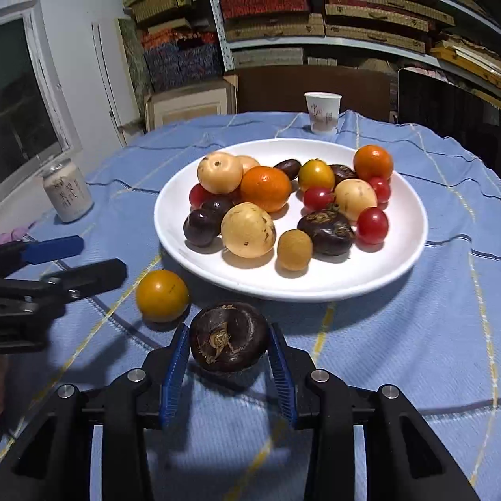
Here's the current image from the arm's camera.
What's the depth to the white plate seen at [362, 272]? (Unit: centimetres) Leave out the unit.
16
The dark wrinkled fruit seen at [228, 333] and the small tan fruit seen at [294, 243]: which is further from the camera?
small tan fruit
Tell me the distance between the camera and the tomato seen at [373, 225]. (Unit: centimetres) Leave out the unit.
16
